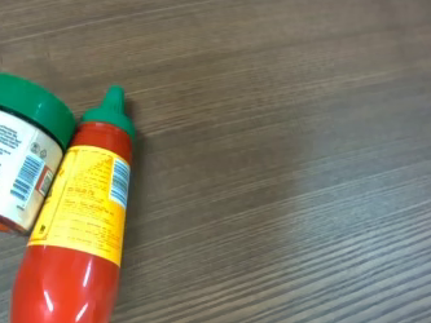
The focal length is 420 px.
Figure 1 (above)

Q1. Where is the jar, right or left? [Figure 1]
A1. left

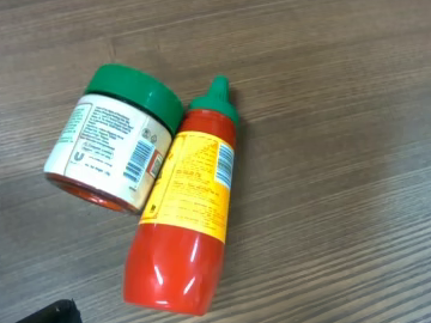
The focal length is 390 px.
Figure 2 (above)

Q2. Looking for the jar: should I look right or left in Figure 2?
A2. left

